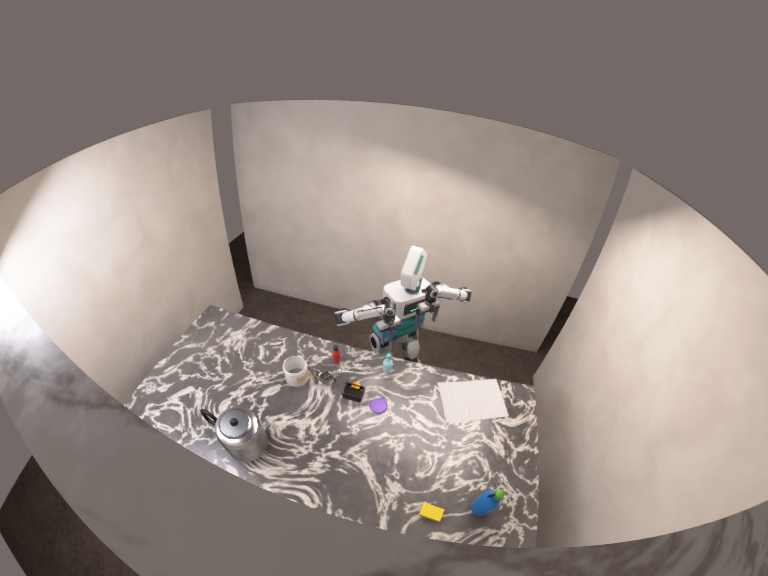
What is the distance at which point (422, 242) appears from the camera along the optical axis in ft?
9.673

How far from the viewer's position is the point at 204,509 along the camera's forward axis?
0.108 m

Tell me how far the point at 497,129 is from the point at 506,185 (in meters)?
0.491

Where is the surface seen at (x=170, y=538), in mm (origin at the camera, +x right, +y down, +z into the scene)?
(-104, 121, 90)

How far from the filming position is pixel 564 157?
83.40 inches

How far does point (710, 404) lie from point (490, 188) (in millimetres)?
2259

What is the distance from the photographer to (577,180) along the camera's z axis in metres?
2.189

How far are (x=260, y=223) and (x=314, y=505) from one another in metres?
2.929

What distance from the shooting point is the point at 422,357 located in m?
3.228

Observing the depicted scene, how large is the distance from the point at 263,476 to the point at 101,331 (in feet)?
5.328

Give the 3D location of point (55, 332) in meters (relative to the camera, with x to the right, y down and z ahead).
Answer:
(-2.142, 0.290, 1.192)

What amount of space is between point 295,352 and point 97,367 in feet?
5.315

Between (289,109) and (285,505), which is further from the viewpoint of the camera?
(289,109)

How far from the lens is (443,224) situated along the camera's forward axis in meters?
2.784

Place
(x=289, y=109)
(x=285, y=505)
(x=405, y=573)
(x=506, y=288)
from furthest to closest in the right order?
(x=506, y=288) > (x=289, y=109) > (x=285, y=505) > (x=405, y=573)

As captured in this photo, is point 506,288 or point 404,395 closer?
point 404,395

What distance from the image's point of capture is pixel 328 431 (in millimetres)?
1597

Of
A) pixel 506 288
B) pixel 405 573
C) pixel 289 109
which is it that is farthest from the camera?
pixel 506 288

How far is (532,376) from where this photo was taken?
121.01 inches

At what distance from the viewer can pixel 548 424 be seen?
2.336 meters

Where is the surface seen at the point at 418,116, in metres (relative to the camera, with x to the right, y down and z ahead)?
(0.282, -1.403, 2.267)

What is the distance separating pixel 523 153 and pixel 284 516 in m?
2.701
